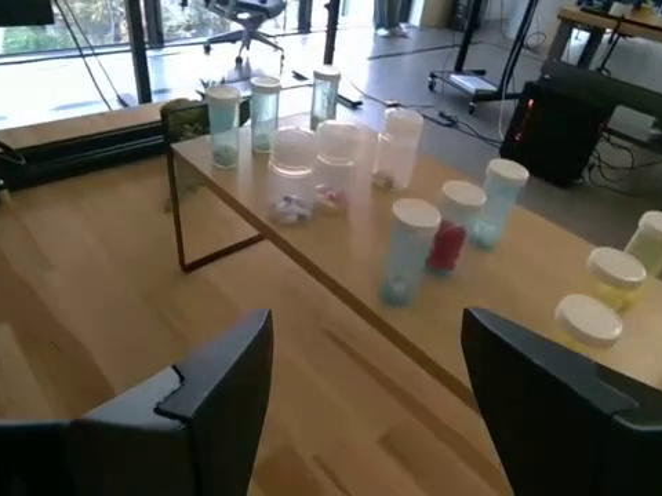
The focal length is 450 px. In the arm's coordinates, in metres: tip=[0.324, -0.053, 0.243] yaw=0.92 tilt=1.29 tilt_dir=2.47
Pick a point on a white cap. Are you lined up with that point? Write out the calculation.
White cap: at (586, 317)
Where the gripper would land if lowered straight down: below the image
Offset right in the image ~ 0.142 m
Offset up in the image ~ 0.104 m
Image right, in the arm's axes = (cos(yaw), sin(yaw)) = (cos(0.92), sin(0.92)) = (0.606, 0.796)
Image up, in the arm's axes = (-sin(yaw), cos(yaw)) = (-0.796, 0.606)
Move = offset right * image right + offset up * image up = 0.142 * (0.606, 0.796) + 0.104 * (-0.796, 0.606) = (0.003, 0.176) m
Target = tip + move = (0.324, -0.053) + (0.003, 0.176) = (0.327, 0.123) m
Distance to move = sqrt(0.003**2 + 0.176**2) = 0.176 m
Lined up (within 0.02 m)? 0.176 >= 0.02, so no
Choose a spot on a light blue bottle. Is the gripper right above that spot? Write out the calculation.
Light blue bottle: at (506, 172)
Where the gripper would land if lowered straight down: below the image
Offset right in the image ~ 0.107 m
Offset up in the image ~ 0.190 m
Image right, in the arm's axes = (cos(yaw), sin(yaw)) = (cos(0.92), sin(0.92)) = (0.606, 0.796)
Image up, in the arm's axes = (-sin(yaw), cos(yaw)) = (-0.796, 0.606)
Move = offset right * image right + offset up * image up = 0.107 * (0.606, 0.796) + 0.190 * (-0.796, 0.606) = (-0.086, 0.200) m
Target = tip + move = (0.324, -0.053) + (-0.086, 0.200) = (0.238, 0.147) m
Distance to move = sqrt((-0.086)**2 + 0.200**2) = 0.218 m
Lined up (within 0.02 m)? 0.218 >= 0.02, so no
